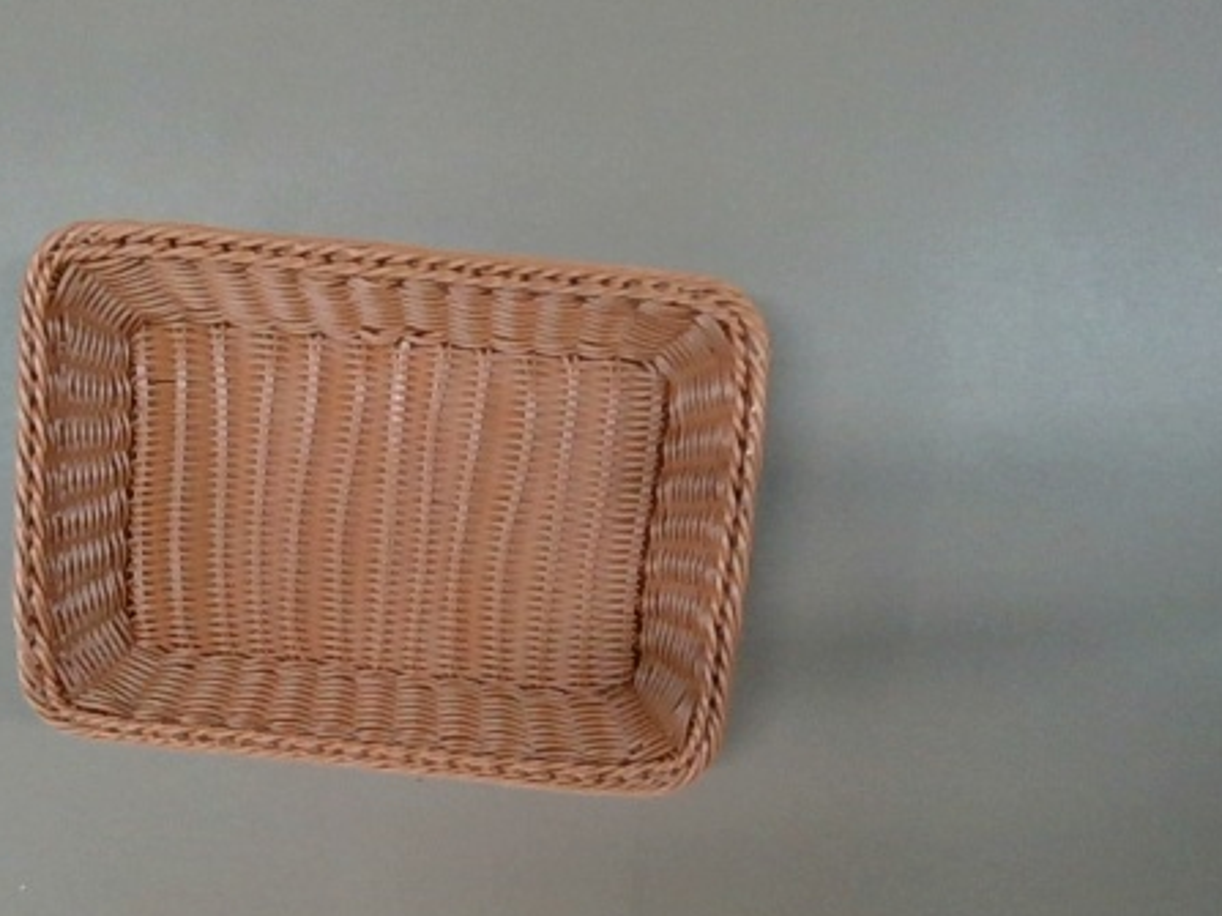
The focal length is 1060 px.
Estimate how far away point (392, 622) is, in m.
0.565
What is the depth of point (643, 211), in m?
0.533
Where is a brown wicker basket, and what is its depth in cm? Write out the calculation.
Position in the image: (395, 261)
Endpoints: (18, 470), (750, 544)
Size in pixels = √((750 - 18)² + (544 - 470)²) = 736 px
True size ≈ 34.5 cm
Distance from the camera = focal length × true size / size in pixels = 1060 × 34.5 / 736 = 49.7 cm
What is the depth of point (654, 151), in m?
0.528
